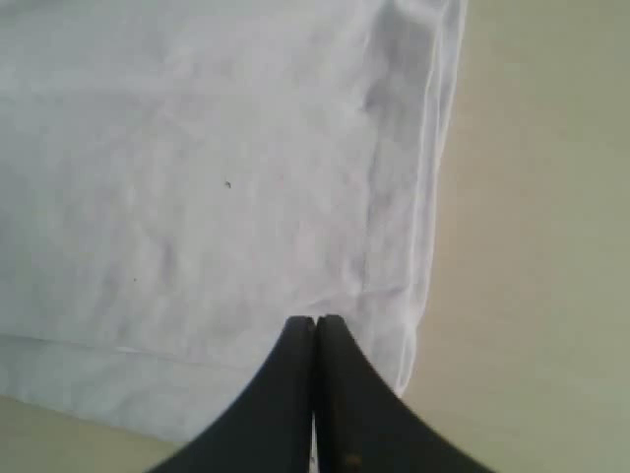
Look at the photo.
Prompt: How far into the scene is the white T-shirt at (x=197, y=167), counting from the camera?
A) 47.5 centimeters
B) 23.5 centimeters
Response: B) 23.5 centimeters

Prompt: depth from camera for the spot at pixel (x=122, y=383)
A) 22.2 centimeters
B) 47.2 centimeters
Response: A) 22.2 centimeters

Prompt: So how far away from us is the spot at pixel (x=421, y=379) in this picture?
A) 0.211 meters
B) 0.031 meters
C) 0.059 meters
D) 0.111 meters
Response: A) 0.211 meters

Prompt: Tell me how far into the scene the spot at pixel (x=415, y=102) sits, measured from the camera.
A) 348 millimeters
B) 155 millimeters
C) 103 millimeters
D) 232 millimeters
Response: D) 232 millimeters

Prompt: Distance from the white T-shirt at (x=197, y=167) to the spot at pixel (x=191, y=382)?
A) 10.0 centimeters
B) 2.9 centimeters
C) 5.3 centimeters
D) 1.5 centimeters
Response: A) 10.0 centimeters

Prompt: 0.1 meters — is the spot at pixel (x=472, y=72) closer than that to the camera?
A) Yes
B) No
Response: B) No

